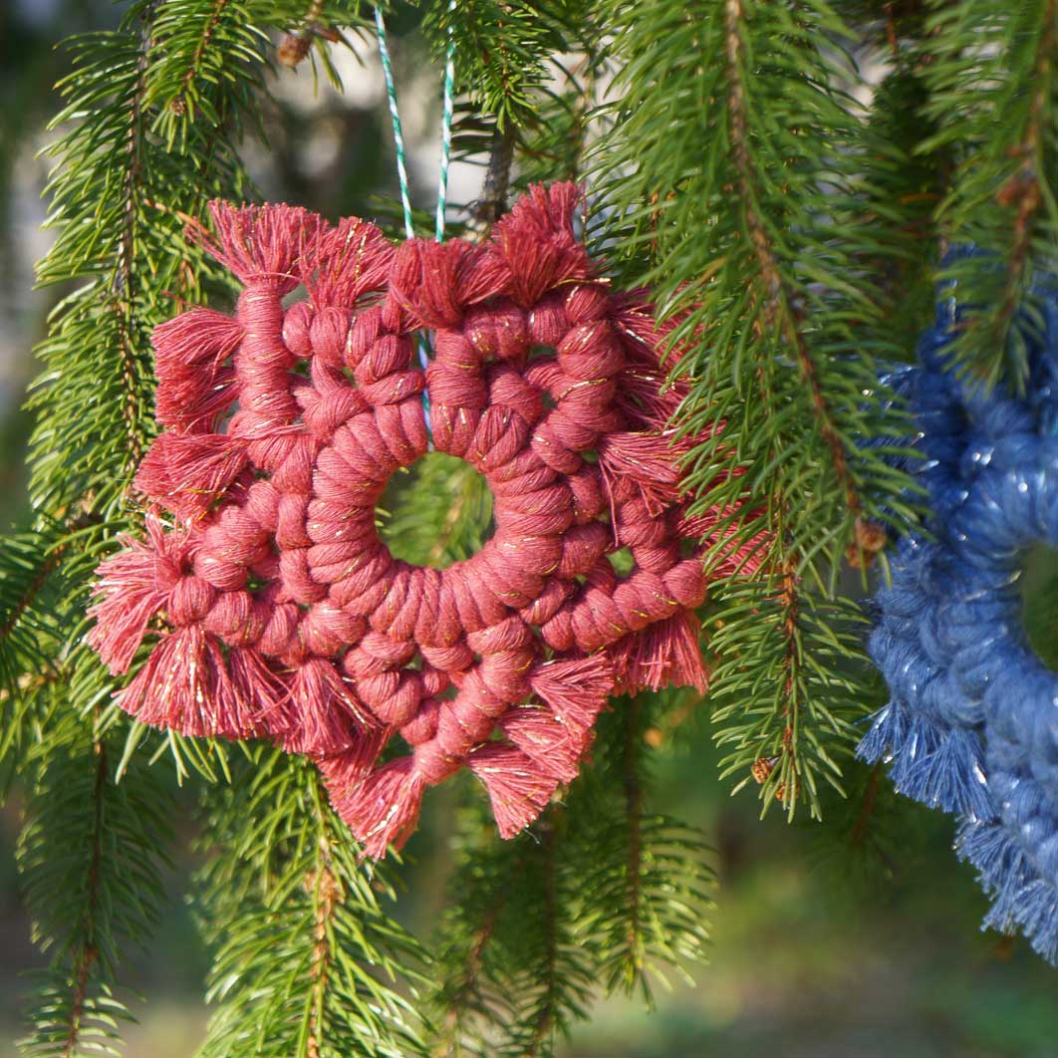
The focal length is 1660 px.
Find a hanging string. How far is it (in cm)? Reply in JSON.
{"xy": [396, 125], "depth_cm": 25.7}
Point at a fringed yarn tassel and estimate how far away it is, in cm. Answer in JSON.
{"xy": [133, 594], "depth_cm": 24.6}
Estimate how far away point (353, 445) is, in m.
0.239
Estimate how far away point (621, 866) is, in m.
0.303
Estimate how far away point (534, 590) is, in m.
0.245
